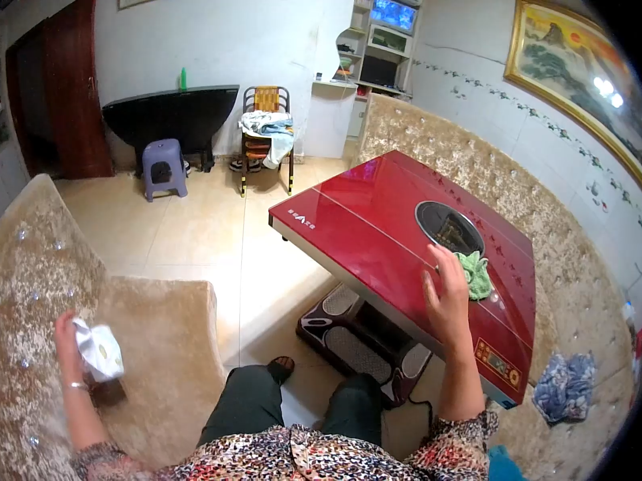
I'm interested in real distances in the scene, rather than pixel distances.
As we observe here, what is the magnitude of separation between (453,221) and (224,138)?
2222 millimetres

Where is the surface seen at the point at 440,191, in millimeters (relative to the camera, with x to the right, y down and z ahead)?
(1113, -450, 2070)

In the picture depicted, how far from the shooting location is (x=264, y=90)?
1.565m

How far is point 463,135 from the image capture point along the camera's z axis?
4.793 ft

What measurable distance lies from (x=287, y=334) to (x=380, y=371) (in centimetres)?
45.1

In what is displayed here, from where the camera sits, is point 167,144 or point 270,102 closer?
point 167,144

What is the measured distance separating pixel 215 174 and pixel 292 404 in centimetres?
181.2

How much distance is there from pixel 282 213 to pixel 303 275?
0.727 m

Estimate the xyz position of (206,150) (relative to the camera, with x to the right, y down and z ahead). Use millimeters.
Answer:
(-932, -757, 1791)

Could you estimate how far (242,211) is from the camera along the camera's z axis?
1.609 m

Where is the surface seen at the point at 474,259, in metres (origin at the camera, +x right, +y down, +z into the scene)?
(0.408, 0.049, 0.562)

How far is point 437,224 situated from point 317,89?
1.658 metres

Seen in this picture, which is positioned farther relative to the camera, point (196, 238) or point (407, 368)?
point (196, 238)

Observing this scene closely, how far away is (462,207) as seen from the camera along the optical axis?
1.929 m

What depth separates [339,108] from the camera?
1.926 m

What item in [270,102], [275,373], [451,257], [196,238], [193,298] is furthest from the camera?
[270,102]

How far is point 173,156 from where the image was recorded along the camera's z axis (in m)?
1.471

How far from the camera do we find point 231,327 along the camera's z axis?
103.2cm

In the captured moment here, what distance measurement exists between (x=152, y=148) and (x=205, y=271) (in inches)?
41.00

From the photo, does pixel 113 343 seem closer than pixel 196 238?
Yes

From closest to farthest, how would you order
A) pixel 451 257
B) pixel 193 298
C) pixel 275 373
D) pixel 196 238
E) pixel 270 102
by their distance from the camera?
pixel 451 257 < pixel 193 298 < pixel 275 373 < pixel 196 238 < pixel 270 102

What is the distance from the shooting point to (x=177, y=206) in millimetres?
1563

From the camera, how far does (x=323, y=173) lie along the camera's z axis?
223.5 centimetres
